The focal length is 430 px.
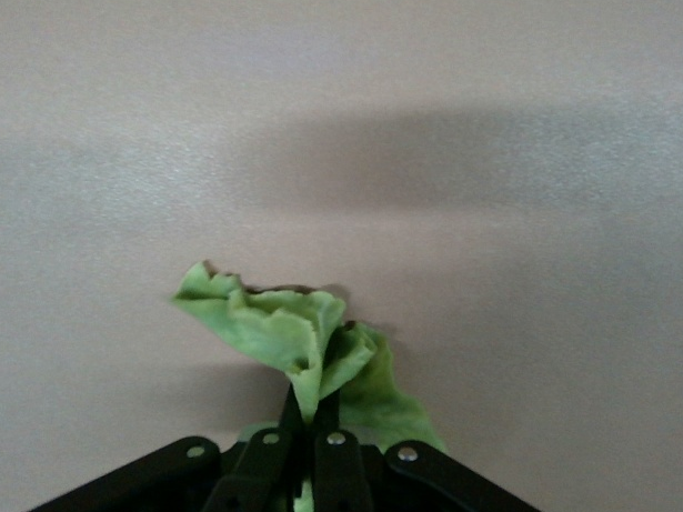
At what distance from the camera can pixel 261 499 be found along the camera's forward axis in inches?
3.40

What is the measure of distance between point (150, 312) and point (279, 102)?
0.281 ft

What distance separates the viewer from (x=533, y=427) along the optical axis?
16.1cm

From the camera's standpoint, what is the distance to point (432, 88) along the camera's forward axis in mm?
137

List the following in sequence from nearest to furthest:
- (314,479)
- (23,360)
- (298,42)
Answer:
1. (314,479)
2. (298,42)
3. (23,360)

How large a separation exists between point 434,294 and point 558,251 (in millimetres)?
45

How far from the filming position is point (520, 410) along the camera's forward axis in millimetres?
160

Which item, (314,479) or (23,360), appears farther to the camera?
(23,360)

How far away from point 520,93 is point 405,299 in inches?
3.03

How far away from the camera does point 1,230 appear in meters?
0.147

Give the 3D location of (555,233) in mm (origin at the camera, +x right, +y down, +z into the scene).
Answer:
(73, -8, 147)

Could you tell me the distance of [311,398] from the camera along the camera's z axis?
13.7 centimetres

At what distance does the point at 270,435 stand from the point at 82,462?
3.84 inches

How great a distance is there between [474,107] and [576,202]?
1.87 inches

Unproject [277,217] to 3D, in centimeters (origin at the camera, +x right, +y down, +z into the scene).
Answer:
(-2.2, -1.3, 14.6)

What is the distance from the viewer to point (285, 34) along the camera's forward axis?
0.441 feet

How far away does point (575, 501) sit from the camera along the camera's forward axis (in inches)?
6.59

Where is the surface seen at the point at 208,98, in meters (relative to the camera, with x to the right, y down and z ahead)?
(-0.043, -0.051, 0.138)

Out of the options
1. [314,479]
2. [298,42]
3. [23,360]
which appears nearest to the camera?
[314,479]

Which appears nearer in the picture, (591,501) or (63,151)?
(63,151)

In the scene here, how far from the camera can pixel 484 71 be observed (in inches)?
5.37

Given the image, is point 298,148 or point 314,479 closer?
point 314,479

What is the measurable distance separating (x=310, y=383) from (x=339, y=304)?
0.090 feet
